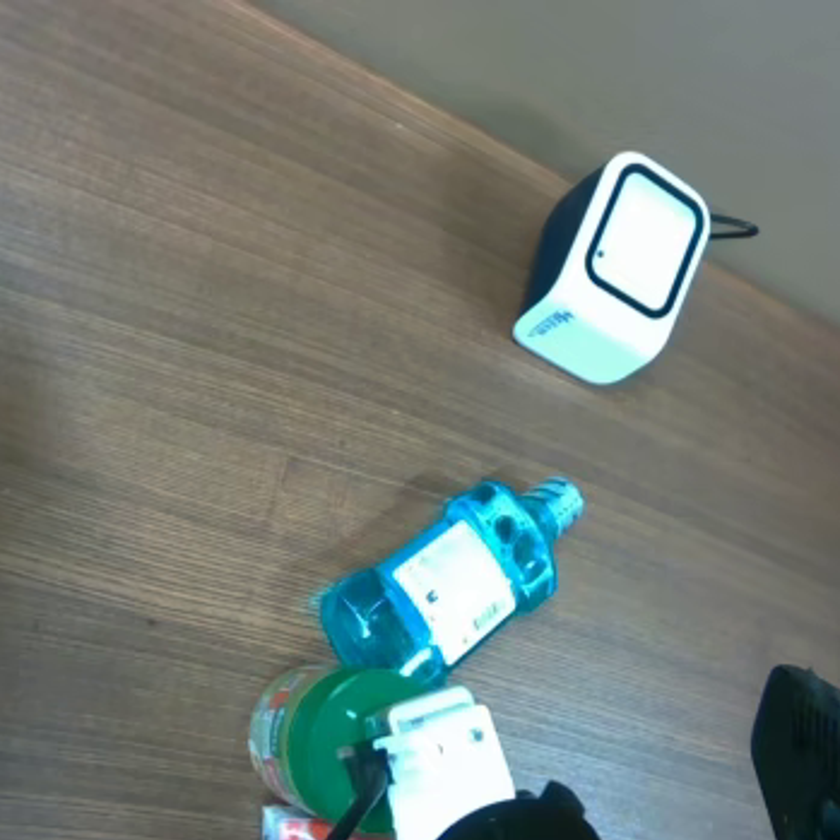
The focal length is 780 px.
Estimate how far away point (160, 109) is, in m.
0.46
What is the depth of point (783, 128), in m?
0.53
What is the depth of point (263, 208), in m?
0.47
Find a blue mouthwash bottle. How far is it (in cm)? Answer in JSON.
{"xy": [410, 612], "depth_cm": 40.3}
